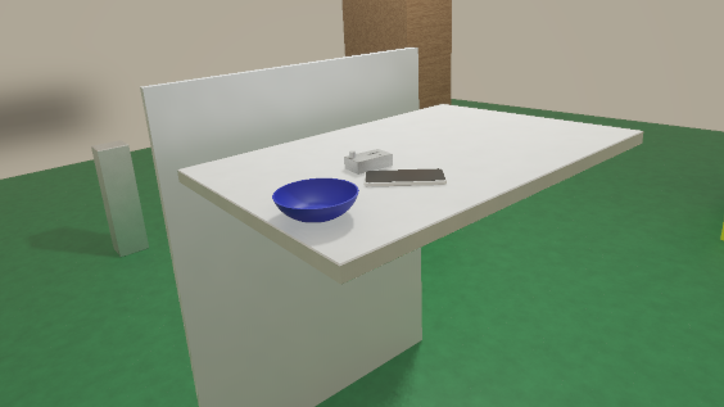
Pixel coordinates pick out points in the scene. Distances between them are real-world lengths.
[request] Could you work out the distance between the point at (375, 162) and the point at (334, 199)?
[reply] 185 millimetres
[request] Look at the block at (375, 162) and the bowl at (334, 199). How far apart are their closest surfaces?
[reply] 130 millimetres
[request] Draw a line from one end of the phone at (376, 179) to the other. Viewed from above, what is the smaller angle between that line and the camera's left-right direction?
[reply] 2°
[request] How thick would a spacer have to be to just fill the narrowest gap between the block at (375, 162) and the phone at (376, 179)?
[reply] 13 millimetres
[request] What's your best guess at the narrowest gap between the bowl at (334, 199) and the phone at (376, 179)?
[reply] 78 millimetres
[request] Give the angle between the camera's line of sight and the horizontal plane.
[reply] 22°
